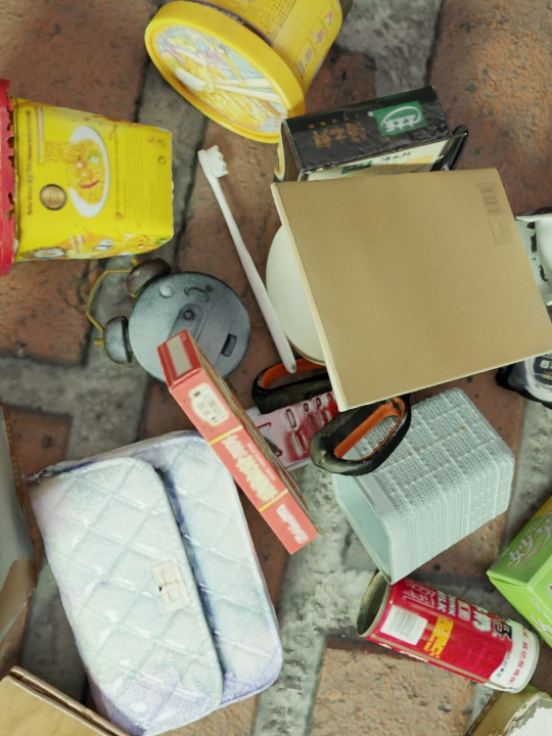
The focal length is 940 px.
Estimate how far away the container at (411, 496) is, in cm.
68.5
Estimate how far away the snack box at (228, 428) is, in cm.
63.0
